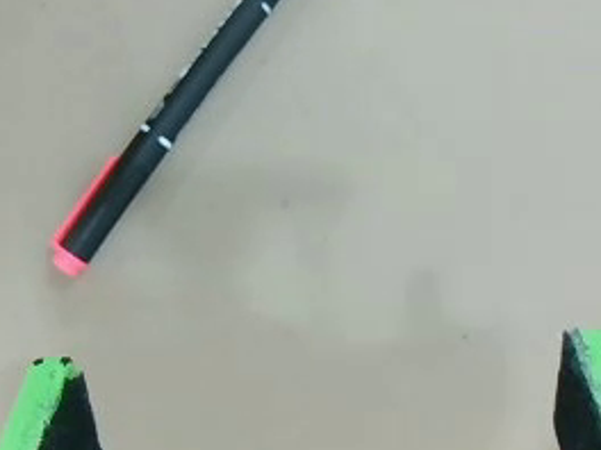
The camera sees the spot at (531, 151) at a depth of 10.2 inches.
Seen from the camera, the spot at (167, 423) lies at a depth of 9.5 inches.
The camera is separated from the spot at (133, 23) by 9.6 inches.
